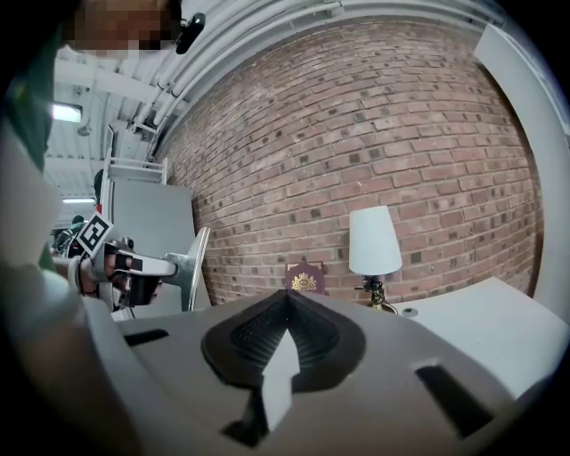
Seen from the camera, the spot at pixel <236, 166> lies at a depth of 712 mm.
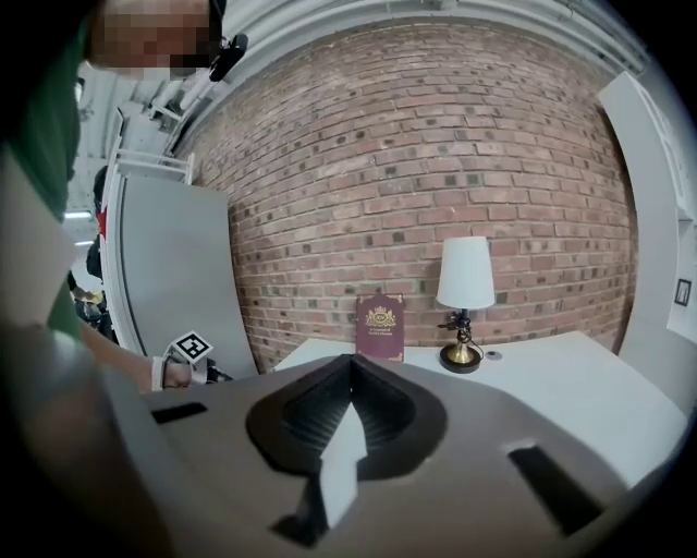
Seen from the camera, the spot at pixel <248, 355> lies at a depth of 781 mm.
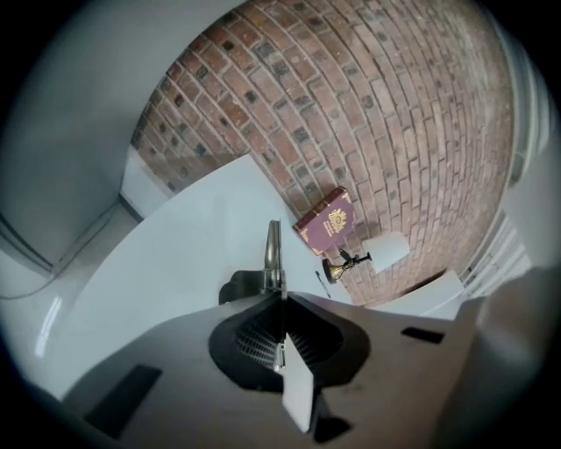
Seen from the camera, the spot at pixel <216, 126> lies at a depth of 342 mm.
